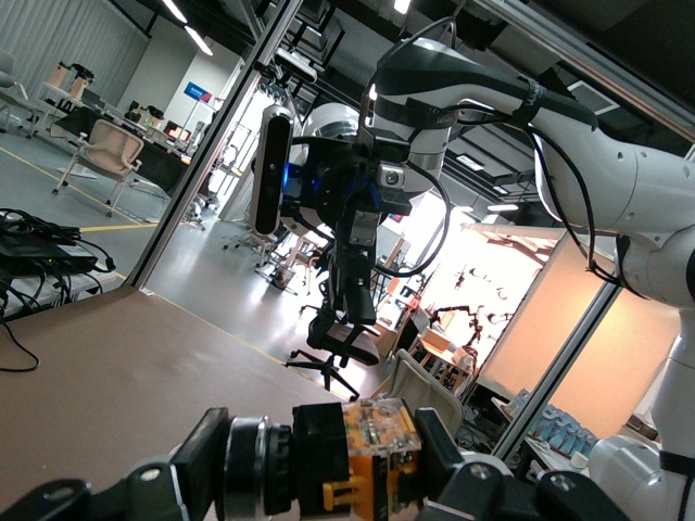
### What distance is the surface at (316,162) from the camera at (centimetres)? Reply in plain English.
In camera coordinates, the surface at (316,162) has a depth of 38.1cm.

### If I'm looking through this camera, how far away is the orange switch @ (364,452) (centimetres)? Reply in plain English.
The depth of the orange switch @ (364,452) is 12.3cm.

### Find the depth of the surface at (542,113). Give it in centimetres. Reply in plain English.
Seen from the camera, the surface at (542,113) lies at a depth of 42.4cm.

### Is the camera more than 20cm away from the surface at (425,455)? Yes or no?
No.

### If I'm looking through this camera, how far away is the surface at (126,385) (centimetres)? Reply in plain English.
In this image, the depth of the surface at (126,385) is roughly 77.0cm.

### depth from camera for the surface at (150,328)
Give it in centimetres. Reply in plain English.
Seen from the camera, the surface at (150,328) lies at a depth of 102.4cm.

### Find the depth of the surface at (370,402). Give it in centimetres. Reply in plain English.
The z-distance from the camera to the surface at (370,402) is 14.8cm.

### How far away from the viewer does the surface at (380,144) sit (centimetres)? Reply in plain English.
Relative to the camera, the surface at (380,144) sits at a depth of 37.6cm.

